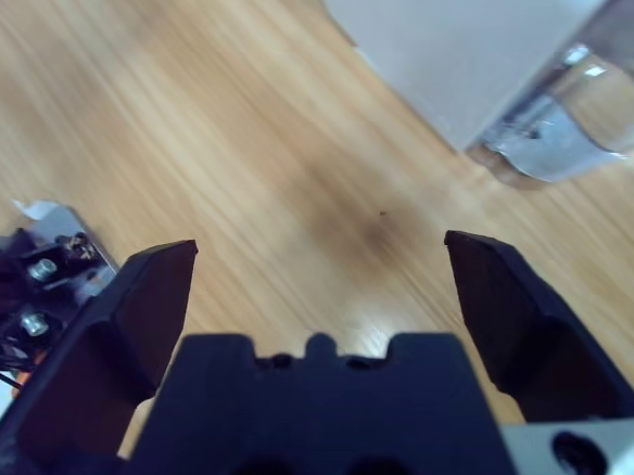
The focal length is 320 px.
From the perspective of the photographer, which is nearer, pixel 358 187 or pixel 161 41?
pixel 358 187

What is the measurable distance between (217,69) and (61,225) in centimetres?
18.7

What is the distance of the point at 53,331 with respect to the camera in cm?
24.1

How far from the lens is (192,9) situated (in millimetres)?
299

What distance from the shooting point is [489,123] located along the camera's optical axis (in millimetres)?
207

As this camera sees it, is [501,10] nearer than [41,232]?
Yes

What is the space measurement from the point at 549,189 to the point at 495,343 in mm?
224

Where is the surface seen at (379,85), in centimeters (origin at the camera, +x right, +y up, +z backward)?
(5.2, 12.6, -27.6)

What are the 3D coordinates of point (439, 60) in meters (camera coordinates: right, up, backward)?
(0.075, 0.109, -0.204)

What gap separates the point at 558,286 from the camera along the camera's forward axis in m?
0.243

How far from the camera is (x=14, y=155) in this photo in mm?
295

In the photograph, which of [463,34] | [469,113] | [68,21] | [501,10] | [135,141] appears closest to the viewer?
[501,10]

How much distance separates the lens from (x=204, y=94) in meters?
0.287

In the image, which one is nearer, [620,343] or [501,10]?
[501,10]

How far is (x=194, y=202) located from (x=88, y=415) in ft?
0.747

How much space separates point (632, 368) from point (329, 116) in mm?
307

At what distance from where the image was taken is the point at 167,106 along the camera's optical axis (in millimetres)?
288

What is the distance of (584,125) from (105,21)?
38.6 centimetres

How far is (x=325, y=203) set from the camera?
0.266m

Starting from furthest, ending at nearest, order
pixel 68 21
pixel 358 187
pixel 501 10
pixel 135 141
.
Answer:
pixel 68 21, pixel 135 141, pixel 358 187, pixel 501 10

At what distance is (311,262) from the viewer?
0.260m

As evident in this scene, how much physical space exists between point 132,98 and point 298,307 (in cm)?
23.4

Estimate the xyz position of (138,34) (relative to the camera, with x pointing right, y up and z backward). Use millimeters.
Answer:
(-161, 183, -300)
